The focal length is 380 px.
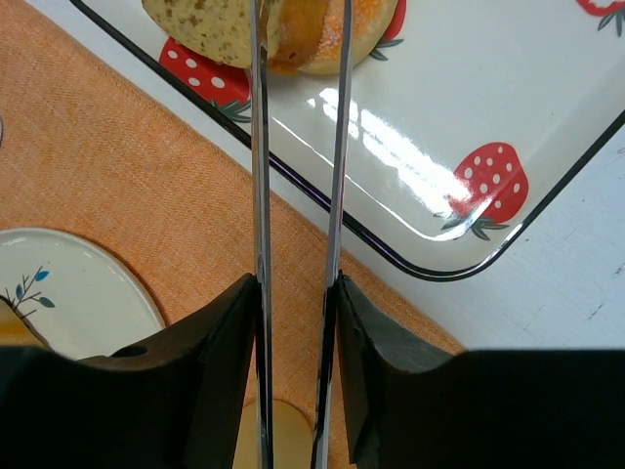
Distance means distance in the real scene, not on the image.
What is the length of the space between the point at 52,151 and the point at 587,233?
36.6cm

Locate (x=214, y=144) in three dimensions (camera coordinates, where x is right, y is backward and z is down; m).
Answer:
(-0.067, -0.258, -0.065)

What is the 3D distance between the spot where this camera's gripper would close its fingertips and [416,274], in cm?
11.7

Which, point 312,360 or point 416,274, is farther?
point 312,360

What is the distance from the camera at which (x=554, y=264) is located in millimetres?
244

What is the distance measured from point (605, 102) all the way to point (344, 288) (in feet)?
0.690

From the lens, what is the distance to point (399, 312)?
243 mm

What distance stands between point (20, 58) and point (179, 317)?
207 millimetres

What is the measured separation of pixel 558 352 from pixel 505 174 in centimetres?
23.0

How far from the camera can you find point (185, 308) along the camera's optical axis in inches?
10.85

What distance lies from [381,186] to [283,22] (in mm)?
111

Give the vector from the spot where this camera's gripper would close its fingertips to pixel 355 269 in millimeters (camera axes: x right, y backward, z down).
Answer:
(34, -97, 2)

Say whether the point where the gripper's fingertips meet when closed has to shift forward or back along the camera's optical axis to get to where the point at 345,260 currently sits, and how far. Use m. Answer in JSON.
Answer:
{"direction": "forward", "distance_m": 0.098}

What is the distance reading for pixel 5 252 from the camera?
0.931 ft

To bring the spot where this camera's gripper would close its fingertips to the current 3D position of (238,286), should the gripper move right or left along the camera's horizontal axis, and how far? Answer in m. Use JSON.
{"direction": "left", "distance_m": 0.018}

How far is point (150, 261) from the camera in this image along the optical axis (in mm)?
273

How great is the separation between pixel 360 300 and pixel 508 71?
19.6 centimetres

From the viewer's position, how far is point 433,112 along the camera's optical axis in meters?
0.238

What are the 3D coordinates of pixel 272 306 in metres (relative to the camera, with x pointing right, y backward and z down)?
(-0.027, -0.262, 0.045)

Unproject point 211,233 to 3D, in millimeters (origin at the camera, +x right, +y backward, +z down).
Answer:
(-69, -260, -5)

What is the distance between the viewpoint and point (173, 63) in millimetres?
251

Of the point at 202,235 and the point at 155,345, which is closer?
the point at 155,345

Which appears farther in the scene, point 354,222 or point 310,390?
point 310,390

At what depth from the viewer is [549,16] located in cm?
22.1

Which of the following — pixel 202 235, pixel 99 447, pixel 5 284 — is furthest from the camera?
pixel 5 284

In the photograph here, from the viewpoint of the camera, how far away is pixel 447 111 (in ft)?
0.777

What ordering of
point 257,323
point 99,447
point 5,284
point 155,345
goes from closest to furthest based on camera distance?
point 99,447 < point 155,345 < point 257,323 < point 5,284
